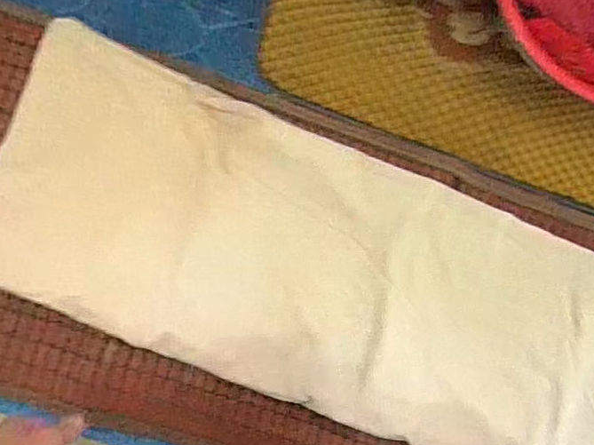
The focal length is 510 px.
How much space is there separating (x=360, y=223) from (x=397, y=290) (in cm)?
9.9

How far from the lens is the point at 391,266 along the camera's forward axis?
0.650 meters

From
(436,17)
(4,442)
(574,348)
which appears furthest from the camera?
(436,17)

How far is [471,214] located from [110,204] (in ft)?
1.479

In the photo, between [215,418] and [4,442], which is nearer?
[4,442]

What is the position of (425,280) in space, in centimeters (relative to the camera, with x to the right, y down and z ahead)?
(17.0, 7.6, 64.7)

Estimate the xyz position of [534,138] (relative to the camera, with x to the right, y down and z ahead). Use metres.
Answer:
(0.329, -0.115, 0.689)

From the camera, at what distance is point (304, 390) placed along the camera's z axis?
2.131 ft

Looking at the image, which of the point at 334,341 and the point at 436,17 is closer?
the point at 334,341

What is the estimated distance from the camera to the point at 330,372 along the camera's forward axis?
648 mm

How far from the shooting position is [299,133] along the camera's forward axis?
0.659m

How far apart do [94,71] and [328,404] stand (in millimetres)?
498

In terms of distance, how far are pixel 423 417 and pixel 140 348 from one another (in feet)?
1.221

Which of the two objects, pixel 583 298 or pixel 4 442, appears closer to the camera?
pixel 4 442

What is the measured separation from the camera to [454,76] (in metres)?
0.691

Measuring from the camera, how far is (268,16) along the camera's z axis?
27.67 inches

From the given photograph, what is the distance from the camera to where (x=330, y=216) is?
661 mm

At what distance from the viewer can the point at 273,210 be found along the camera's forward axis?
2.189ft

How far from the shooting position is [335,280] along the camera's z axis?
2.162ft

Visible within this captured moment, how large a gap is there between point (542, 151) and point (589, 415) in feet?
1.215

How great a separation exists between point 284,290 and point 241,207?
11.7cm

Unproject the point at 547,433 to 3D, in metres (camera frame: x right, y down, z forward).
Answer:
(0.342, 0.288, 0.629)

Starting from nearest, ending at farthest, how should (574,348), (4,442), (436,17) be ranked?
(4,442)
(574,348)
(436,17)
